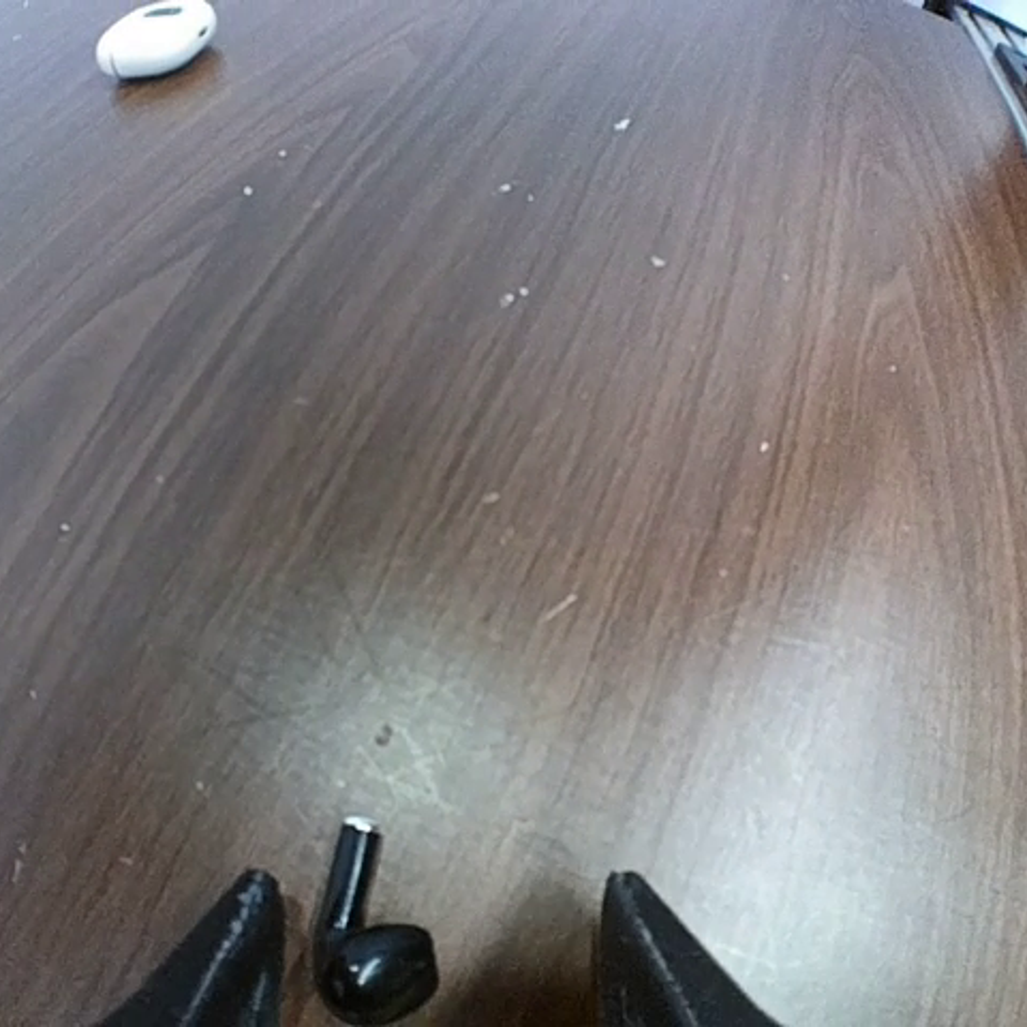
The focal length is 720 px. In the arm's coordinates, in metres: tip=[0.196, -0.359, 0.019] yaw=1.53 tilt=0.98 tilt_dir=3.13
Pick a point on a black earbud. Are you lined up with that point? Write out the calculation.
Black earbud: pixel (375, 972)
Where the gripper would land if it went straight down: (443, 909)
Gap right in the image ≈ -0.010 m
Gap up in the image ≈ -0.009 m
Image right, in the arm's axes = (cos(yaw), sin(yaw)) = (cos(1.53), sin(1.53)) = (0.041, 0.999)
Image up, in the arm's axes = (-sin(yaw), cos(yaw)) = (-0.999, 0.041)
Move = gap right · image right + gap up · image up = -0.010 · (0.041, 0.999) + (-0.009) · (-0.999, 0.041) = (0.009, -0.010) m
New position = tip + move = (0.196, -0.359) + (0.009, -0.010) = (0.205, -0.369) m
Distance to move = √(0.009² + (-0.010)²) = 0.013 m
Lined up (within 0.02 m)? 0.013 < 0.02, so yes
